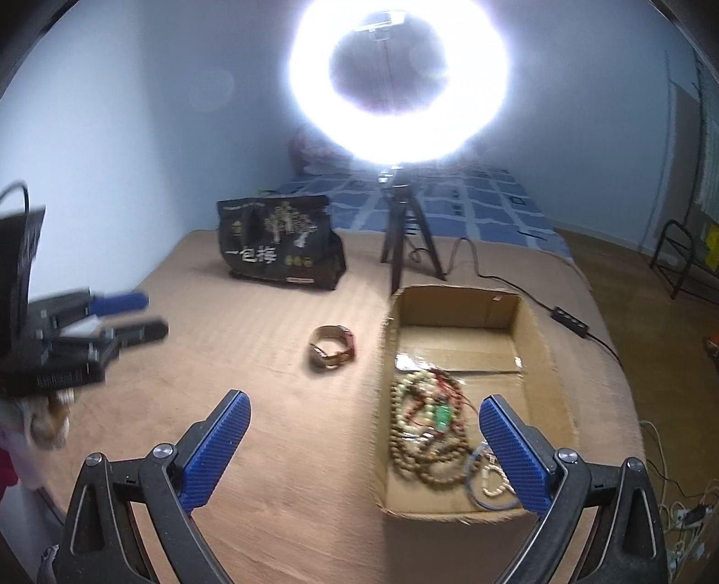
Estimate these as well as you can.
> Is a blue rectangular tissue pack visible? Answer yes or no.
no
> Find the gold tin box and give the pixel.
no gold tin box in view
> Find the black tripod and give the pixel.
(400, 197)
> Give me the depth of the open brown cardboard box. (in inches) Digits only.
10.8
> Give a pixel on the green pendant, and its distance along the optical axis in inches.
(442, 416), 9.8 inches
